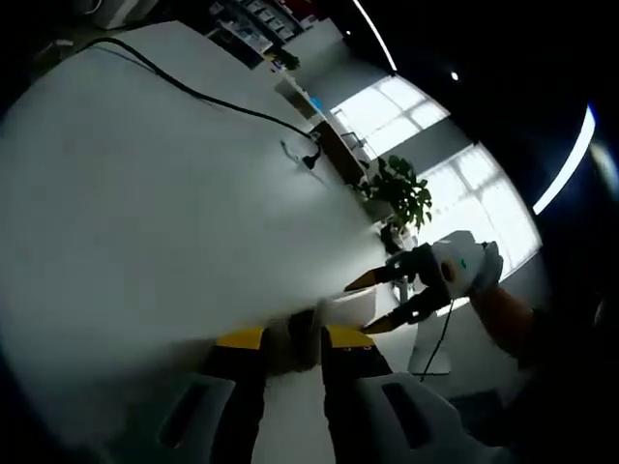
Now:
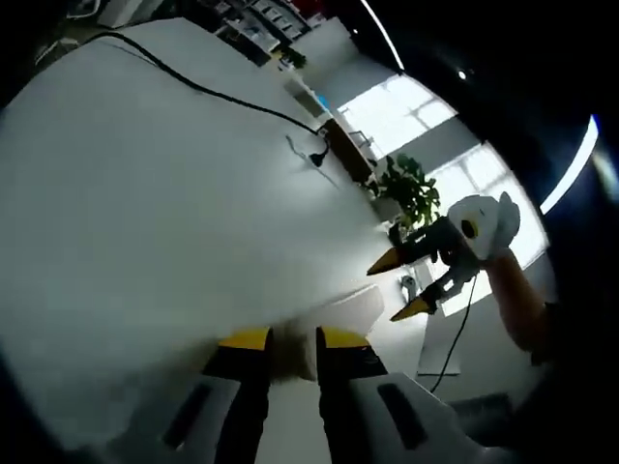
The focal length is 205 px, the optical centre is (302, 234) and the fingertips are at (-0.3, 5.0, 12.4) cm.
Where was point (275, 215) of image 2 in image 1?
[268, 217]
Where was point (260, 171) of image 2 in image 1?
[255, 175]
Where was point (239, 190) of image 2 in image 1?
[235, 194]
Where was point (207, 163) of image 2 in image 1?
[204, 168]
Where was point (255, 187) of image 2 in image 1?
[250, 190]
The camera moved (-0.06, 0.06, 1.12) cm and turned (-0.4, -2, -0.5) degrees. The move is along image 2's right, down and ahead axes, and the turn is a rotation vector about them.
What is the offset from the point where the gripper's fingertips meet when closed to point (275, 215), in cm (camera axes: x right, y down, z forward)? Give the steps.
In image 1: (268, 217)
Lens distortion: small
Corrected for the turn = (268, 217) rotated by (0.4, 2, 0.5) degrees = (275, 215)
Shift in x = 275 - 275 = 0 px, too small to triangulate
Depth ≈ 23.7 cm
Right of the camera = (x - centre x) * depth / focal length = (275 - 302) * 23.7 / 205 = -3.1 cm
Down from the camera = (y - centre y) * depth / focal length = (215 - 234) * 23.7 / 205 = -2.2 cm
Offset = (right, down, depth) - fingertips = (-3.1, -2.2, 23.7) - (-0.3, 5.0, 12.4) = (-2.8, -7.2, 11.3) cm
Between the fingers? no
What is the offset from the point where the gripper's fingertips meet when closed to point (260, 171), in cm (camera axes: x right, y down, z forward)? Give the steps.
In image 1: (255, 175)
Lens distortion: small
Corrected for the turn = (255, 175) rotated by (0.4, 2, 0.5) degrees = (263, 174)
Shift in x = 263 - 260 = 3 px, too small to triangulate
Depth ≈ 25.8 cm
Right of the camera ≈ -5.6 cm
Down from the camera ≈ -8.3 cm
Offset = (right, down, depth) - fingertips = (-5.6, -8.3, 25.8) - (-0.3, 5.0, 12.4) = (-5.3, -13.3, 13.4) cm
Between the fingers? no
